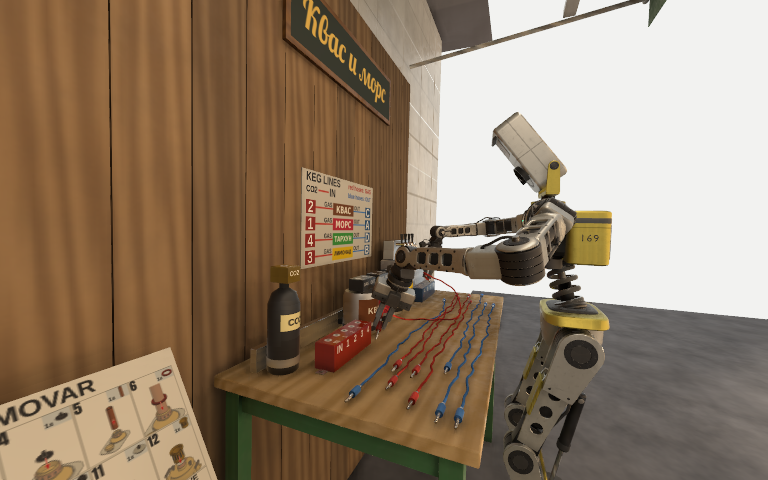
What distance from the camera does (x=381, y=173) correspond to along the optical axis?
1654mm

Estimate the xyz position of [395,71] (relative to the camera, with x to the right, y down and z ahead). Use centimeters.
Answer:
(6.6, -96.6, 178.2)

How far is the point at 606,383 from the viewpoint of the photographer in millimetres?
2403

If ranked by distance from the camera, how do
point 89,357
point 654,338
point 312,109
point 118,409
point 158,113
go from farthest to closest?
1. point 654,338
2. point 312,109
3. point 158,113
4. point 89,357
5. point 118,409

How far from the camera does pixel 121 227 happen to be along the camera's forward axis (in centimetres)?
56.7

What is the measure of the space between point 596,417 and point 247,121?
249.7 cm

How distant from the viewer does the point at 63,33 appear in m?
0.485

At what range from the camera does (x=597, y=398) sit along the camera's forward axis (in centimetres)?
218.4

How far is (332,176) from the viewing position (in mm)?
1205

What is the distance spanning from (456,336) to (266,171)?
80.7cm

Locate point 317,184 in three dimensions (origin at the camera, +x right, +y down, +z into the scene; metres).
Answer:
(-0.239, -0.199, 1.116)

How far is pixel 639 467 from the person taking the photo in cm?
155.1

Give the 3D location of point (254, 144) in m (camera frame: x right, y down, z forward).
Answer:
(-0.353, -0.260, 0.847)

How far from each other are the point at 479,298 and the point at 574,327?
773 mm

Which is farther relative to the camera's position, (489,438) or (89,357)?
(489,438)

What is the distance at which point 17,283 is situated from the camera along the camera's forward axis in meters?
0.451

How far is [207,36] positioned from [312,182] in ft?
1.594

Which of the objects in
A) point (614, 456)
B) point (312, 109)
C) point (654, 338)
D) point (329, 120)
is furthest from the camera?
point (654, 338)

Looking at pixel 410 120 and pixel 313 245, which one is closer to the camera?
pixel 313 245

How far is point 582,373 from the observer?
868mm

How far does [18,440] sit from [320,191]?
0.894 m

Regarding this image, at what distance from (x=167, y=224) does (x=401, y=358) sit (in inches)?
25.40

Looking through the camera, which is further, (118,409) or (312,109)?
(312,109)
